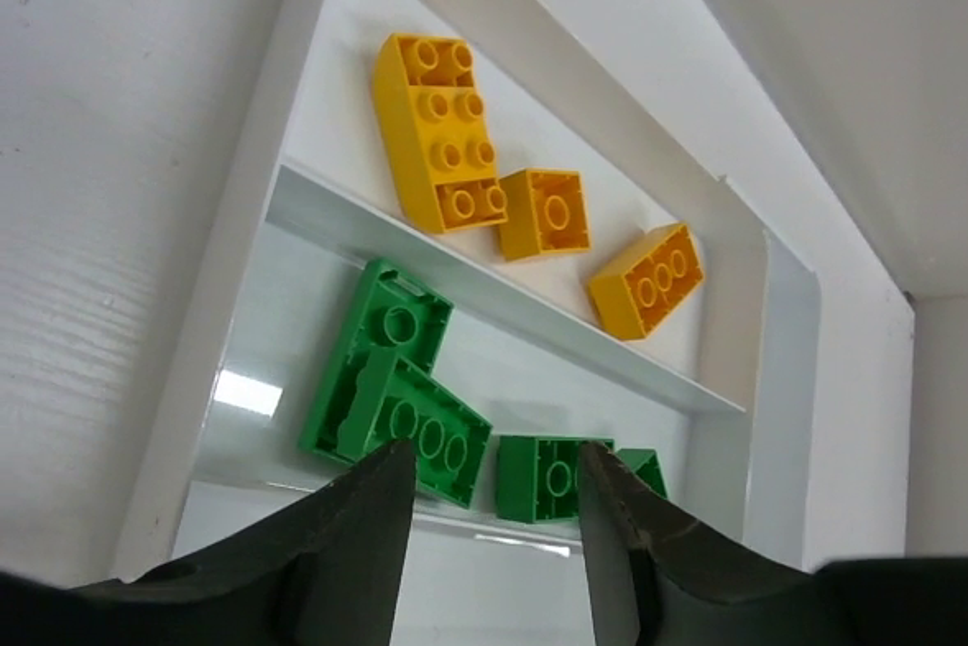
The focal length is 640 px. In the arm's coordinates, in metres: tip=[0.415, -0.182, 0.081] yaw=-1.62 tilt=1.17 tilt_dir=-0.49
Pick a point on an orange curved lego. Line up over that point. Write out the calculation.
Orange curved lego: pixel (424, 96)
Going straight down, the gripper lands at: (340, 452)
Error right in the image ≈ 0.011 m
Error up in the image ≈ 0.113 m
Image right, in the arm's axes = (cos(yaw), sin(yaw)) = (cos(-1.62), sin(-1.62)) = (-0.049, -0.999)
Image up, in the arm's axes = (-sin(yaw), cos(yaw)) = (0.999, -0.049)
Move = error right × image right + error up × image up = 0.011 × (-0.049, -0.999) + 0.113 × (0.999, -0.049) = (0.112, -0.017) m
Target = tip + move = (0.415, -0.182) + (0.112, -0.017) = (0.527, -0.199) m
Length of the move = √(0.112² + (-0.017)²) = 0.113 m
Lined up to begin with (within 0.02 m)? 0.113 ≥ 0.02, so no
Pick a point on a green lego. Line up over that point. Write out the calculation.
Green lego: pixel (534, 466)
Going straight down, the gripper lands at: (340, 452)
Error right in the image ≈ 0.062 m
Error up in the image ≈ -0.005 m
Image right, in the arm's axes = (cos(yaw), sin(yaw)) = (cos(-1.62), sin(-1.62)) = (-0.049, -0.999)
Image up, in the arm's axes = (-sin(yaw), cos(yaw)) = (0.999, -0.049)
Move = error right × image right + error up × image up = 0.062 × (-0.049, -0.999) + (-0.005) × (0.999, -0.049) = (-0.008, -0.062) m
Target = tip + move = (0.415, -0.182) + (-0.008, -0.062) = (0.407, -0.244) m
Length of the move = √((-0.008)² + (-0.062)²) = 0.063 m
Lined up to begin with (within 0.02 m)? 0.063 ≥ 0.02, so no
